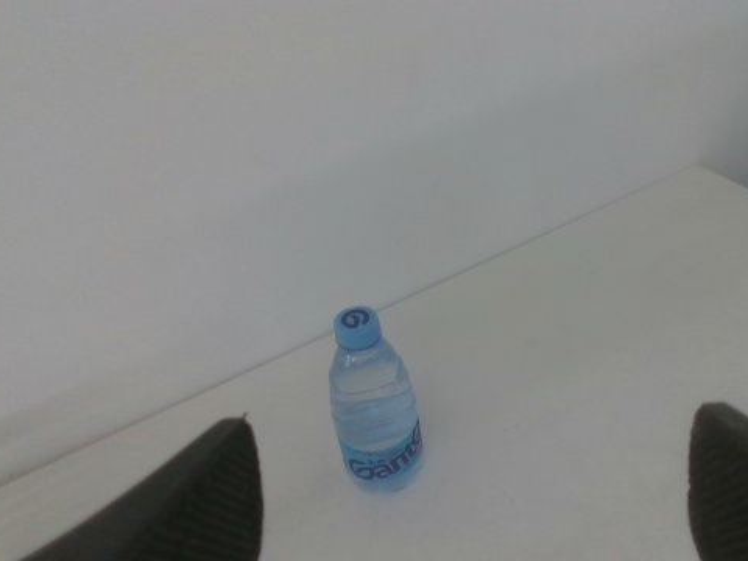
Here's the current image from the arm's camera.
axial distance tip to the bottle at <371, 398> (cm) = 33.4
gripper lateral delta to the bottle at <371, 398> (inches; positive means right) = -2.4
